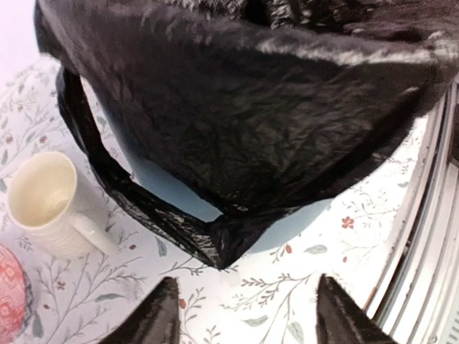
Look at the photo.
Prompt: If this photo were cut into a left photo and a right photo, which one, right or left, would the cream mug at 54,203 mostly be missing from?
Response: right

Prompt: Pulling the cream mug at 54,203 toward the side edge of the photo it's farthest from: right or left?
Response: right

